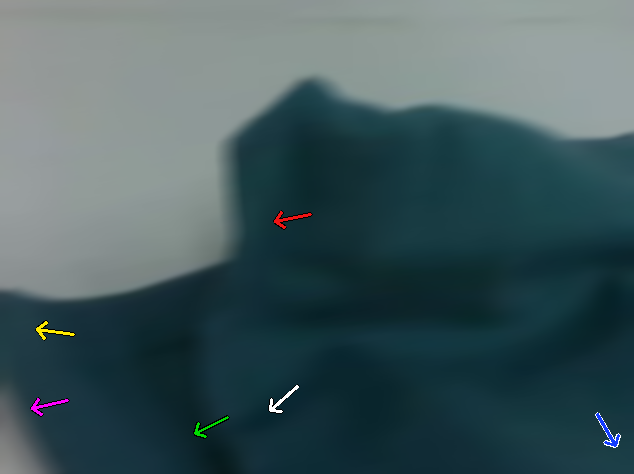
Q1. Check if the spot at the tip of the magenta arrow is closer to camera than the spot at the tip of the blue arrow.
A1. yep

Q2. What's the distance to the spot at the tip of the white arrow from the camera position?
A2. about 27.6 centimetres

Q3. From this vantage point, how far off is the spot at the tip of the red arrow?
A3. about 29.4 centimetres

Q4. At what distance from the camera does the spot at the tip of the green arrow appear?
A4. about 26.6 centimetres

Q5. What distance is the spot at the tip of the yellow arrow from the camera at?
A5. about 27.6 centimetres

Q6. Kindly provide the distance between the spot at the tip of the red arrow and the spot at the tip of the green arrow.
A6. about 6.3 centimetres

